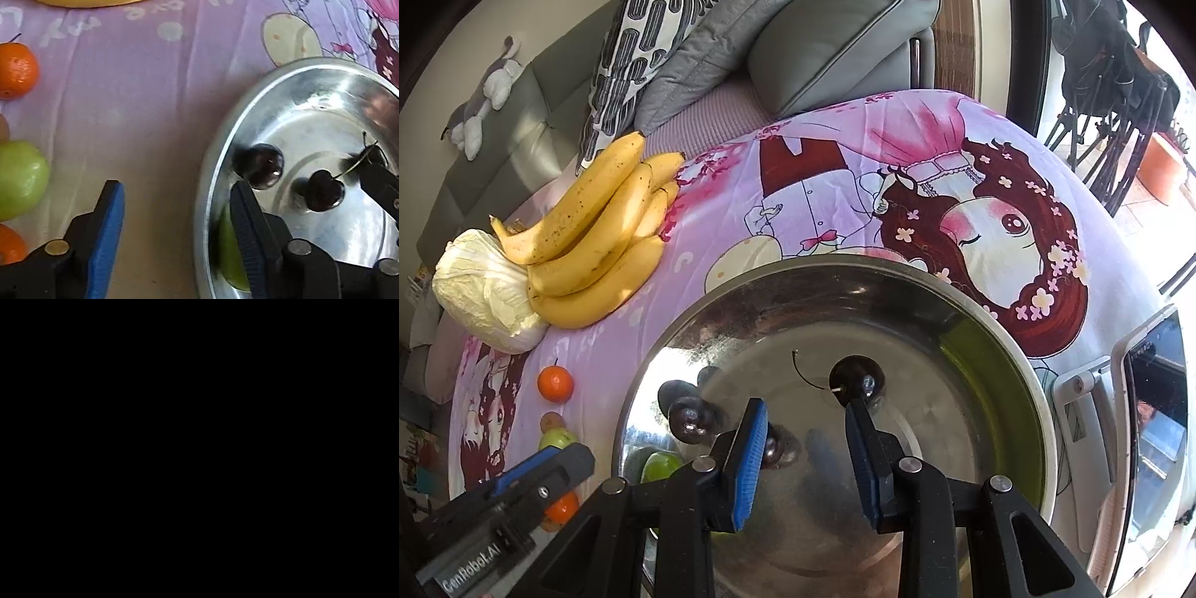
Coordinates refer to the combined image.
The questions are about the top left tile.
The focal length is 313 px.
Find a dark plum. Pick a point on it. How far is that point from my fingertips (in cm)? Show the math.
Where the fingertips would meet: at (174, 190), depth ≈ 13.1 cm
Dark plum: at (261, 165), depth ≈ 17.7 cm
Ahead = object depth - fingertip depth = 17.7 - 13.1 = 4.6 cm
Right of the fingertips ≈ 5.1 cm
Down from the fingertips ≈ -0.2 cm
Distance = √(ahead² + right² + down²) = √(4.6² + 5.1² + (-0.2)²) = 6.9 cm
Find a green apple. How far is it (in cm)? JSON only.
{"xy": [7, 180], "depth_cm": 13.7}
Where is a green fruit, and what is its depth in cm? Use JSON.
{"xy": [230, 256], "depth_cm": 15.0}
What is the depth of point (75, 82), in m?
0.191
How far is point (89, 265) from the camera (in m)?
0.071
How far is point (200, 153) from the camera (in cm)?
19.1
